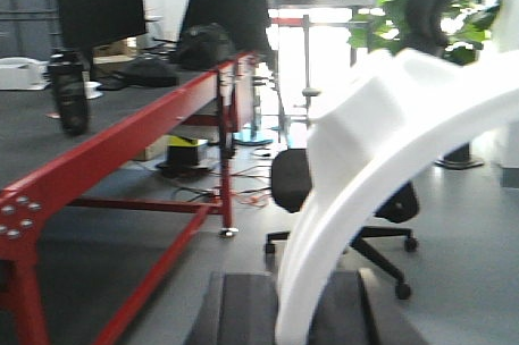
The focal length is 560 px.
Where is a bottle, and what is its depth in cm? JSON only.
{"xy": [69, 91], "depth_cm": 139.7}
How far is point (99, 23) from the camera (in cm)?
187.7
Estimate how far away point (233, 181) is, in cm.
306.0
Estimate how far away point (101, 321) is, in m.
1.898
